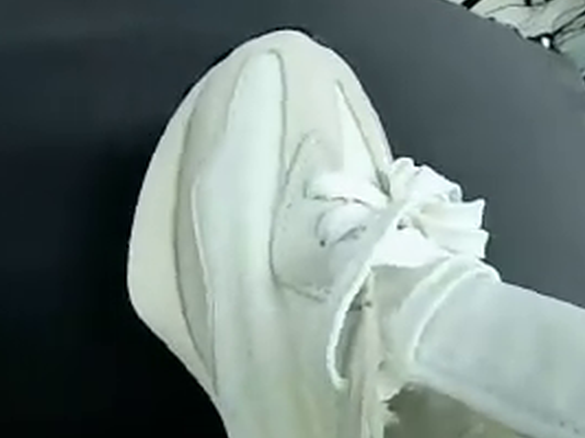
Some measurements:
The estimated depth of the surface at column 64, row 152 from the camera is 9 inches.
The depth of the surface at column 237, row 266 is 5 inches.
In this image, the depth of the surface at column 410, row 95 is roughly 15 inches.
The surface at column 174, row 316 has a depth from the camera of 6 inches.
The surface at column 264, row 22 is at a depth of 13 inches.
From where the picture was taken, the surface at column 544, row 29 is about 69 inches away.
The picture puts the surface at column 430, row 97 at a depth of 16 inches.
